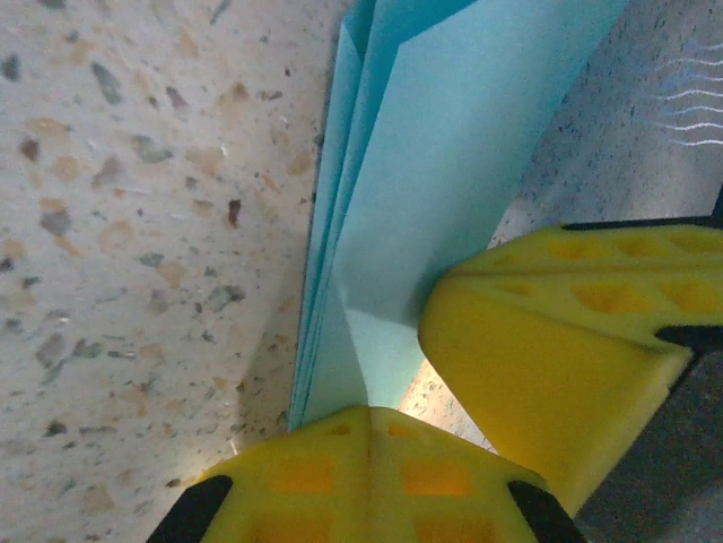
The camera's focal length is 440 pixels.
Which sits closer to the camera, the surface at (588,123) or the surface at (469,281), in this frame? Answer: the surface at (469,281)
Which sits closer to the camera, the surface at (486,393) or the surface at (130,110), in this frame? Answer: the surface at (130,110)
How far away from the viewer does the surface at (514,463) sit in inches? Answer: 2.7 in
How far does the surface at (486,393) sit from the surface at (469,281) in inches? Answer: 0.8 in
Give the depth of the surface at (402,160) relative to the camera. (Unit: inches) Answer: 2.9 in
